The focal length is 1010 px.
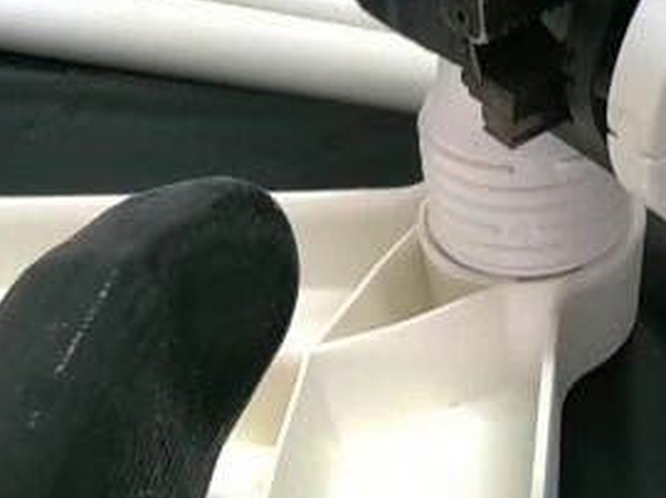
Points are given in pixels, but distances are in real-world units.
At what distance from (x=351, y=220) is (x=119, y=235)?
0.529ft

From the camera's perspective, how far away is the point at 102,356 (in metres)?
0.07

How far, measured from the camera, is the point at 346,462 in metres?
0.21

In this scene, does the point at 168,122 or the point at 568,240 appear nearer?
the point at 568,240

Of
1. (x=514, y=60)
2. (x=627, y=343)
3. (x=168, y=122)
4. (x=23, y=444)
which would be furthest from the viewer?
(x=168, y=122)

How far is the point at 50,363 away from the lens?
6.8 centimetres

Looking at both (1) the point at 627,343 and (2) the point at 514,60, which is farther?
(1) the point at 627,343

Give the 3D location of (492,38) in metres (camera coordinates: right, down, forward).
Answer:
(0.025, -0.034, 0.159)

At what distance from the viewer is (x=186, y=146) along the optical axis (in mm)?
314

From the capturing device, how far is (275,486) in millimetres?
196

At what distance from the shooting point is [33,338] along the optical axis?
71mm

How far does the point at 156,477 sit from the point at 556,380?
0.14 metres

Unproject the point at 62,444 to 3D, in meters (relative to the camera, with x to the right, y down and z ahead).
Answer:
(-0.016, 0.012, 0.065)

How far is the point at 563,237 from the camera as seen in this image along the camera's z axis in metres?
0.21

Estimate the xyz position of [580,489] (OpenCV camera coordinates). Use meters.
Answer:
(0.051, 0.049, 0.207)

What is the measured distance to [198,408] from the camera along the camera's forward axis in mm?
84

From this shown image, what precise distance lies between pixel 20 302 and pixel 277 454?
0.13 m

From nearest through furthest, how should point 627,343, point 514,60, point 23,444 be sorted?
point 23,444 → point 514,60 → point 627,343

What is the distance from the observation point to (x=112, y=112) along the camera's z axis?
1.097ft

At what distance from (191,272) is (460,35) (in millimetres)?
98

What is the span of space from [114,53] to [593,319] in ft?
0.65

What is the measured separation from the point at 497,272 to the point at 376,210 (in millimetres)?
39
